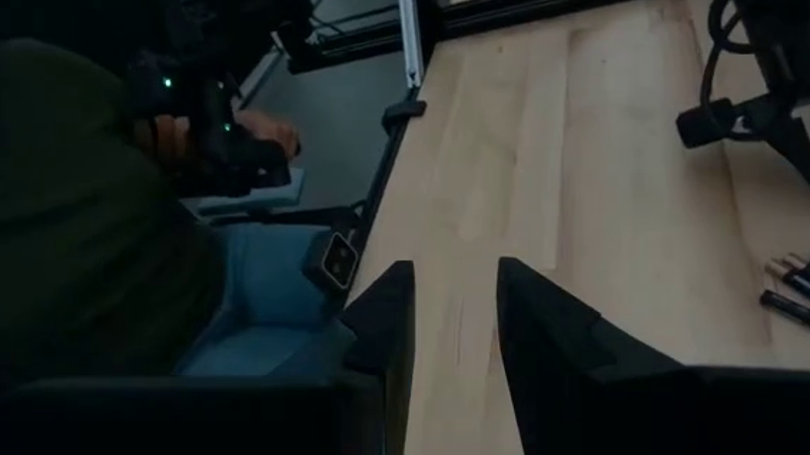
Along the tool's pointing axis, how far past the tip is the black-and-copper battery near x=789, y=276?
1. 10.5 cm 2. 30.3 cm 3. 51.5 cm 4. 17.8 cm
4. 17.8 cm
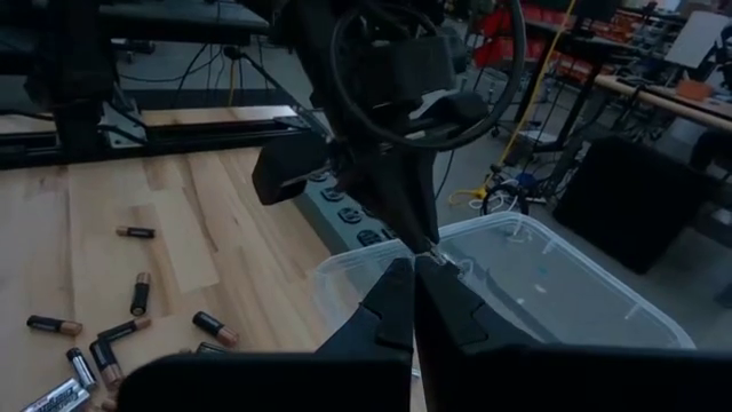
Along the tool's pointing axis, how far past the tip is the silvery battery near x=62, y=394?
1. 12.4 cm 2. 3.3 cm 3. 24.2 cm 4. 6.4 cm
1. 12.4 cm
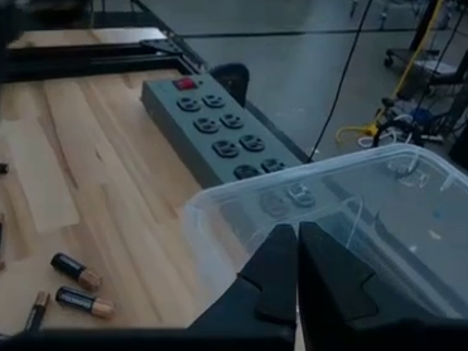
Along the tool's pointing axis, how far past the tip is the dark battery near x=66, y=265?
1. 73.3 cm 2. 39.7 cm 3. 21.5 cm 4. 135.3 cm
3. 21.5 cm
